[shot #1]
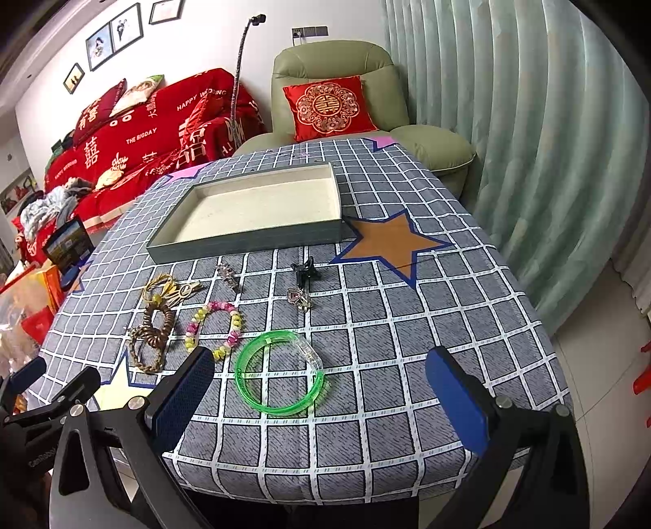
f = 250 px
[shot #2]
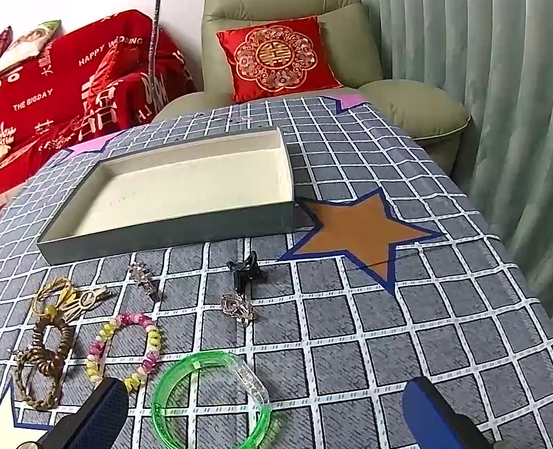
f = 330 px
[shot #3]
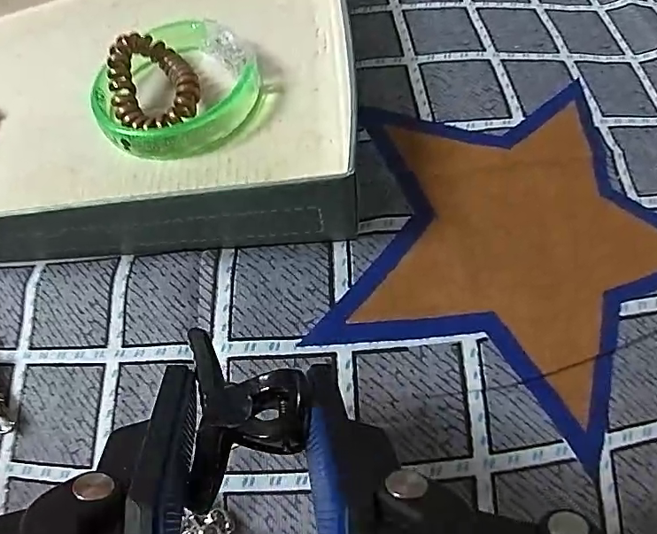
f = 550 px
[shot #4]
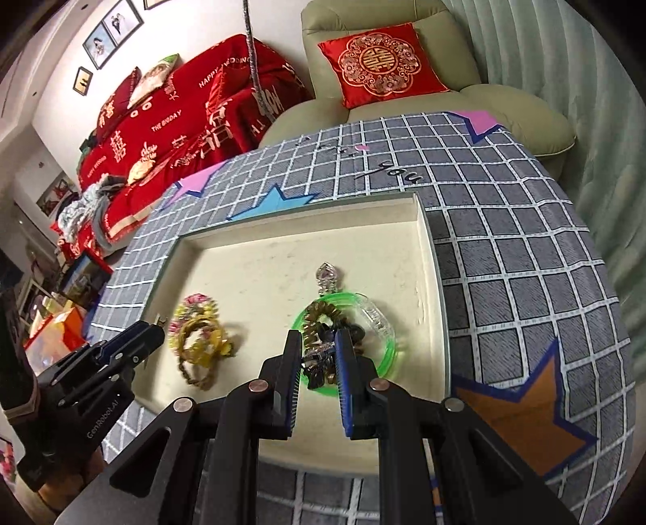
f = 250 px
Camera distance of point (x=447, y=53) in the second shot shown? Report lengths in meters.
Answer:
approx. 0.911 m
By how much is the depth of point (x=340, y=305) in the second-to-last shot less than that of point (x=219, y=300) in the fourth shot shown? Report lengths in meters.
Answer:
0.066 m
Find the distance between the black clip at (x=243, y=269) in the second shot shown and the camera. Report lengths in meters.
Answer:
approx. 0.259 m
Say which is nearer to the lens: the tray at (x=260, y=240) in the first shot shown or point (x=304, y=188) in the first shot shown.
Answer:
the tray at (x=260, y=240) in the first shot shown
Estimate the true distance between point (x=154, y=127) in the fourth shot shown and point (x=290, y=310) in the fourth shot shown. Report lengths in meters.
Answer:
approx. 1.903 m
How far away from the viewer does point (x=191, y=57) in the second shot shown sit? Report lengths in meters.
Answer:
approx. 1.626 m
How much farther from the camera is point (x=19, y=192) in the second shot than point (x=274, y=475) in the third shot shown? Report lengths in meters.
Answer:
0.382 m
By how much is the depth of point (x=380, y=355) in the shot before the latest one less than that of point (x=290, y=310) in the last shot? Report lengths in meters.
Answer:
0.040 m
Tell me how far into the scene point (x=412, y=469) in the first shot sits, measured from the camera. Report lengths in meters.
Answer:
approx. 0.136 m
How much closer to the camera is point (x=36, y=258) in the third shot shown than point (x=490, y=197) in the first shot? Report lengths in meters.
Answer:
0.565 m
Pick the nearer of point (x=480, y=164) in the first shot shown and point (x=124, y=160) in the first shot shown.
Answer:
point (x=480, y=164) in the first shot shown
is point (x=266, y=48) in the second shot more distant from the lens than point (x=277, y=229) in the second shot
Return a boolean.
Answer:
true
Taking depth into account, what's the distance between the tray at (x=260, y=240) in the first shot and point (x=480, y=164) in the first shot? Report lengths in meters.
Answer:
approx. 0.940 m
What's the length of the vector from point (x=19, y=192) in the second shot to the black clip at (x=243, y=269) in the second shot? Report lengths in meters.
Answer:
approx. 0.600 m
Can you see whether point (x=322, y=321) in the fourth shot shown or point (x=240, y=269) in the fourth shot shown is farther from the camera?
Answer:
point (x=240, y=269) in the fourth shot shown
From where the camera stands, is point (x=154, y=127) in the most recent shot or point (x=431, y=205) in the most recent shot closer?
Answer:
point (x=431, y=205) in the most recent shot
